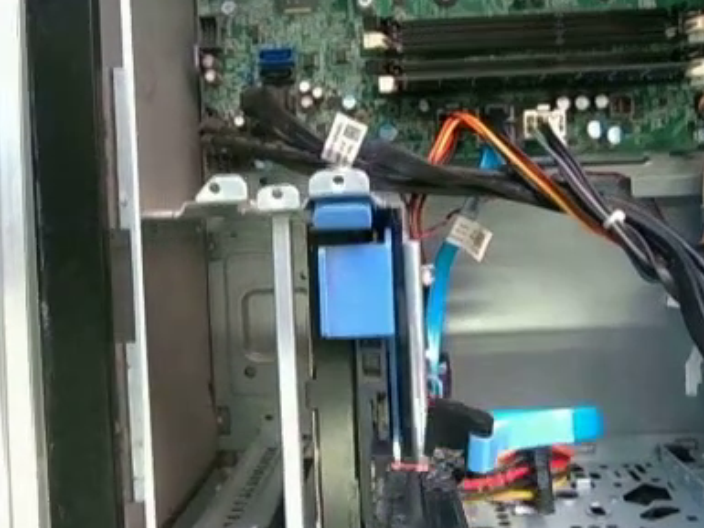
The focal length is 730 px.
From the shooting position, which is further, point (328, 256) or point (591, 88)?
point (591, 88)

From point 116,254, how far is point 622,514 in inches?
8.95

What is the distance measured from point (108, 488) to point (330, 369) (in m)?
0.068

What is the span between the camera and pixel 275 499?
0.944ft

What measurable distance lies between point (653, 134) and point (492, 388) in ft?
0.483

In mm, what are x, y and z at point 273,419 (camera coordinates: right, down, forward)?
(-39, 78, 371)

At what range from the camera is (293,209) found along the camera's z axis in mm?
208

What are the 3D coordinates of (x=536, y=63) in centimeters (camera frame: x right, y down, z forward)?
(8.6, -9.4, 32.9)

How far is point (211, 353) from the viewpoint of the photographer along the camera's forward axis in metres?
0.367

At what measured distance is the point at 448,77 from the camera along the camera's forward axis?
12.41 inches

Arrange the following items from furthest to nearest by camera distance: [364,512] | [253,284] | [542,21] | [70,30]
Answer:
[253,284]
[542,21]
[364,512]
[70,30]

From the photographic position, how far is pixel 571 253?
0.360 meters

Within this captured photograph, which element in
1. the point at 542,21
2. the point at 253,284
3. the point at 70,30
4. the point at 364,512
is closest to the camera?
the point at 70,30

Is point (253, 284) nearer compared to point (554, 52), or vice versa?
point (554, 52)

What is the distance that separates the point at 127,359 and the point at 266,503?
107mm

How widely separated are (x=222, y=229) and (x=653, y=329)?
223 mm

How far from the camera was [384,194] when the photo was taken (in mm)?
292

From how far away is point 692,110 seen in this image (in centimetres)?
33.4

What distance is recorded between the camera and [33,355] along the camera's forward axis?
1.267ft

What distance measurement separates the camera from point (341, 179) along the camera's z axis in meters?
0.210

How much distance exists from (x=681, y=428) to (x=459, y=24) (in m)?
0.228

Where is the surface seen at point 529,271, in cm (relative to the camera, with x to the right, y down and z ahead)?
(8.9, 0.4, 36.2)

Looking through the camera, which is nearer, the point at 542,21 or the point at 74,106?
the point at 74,106
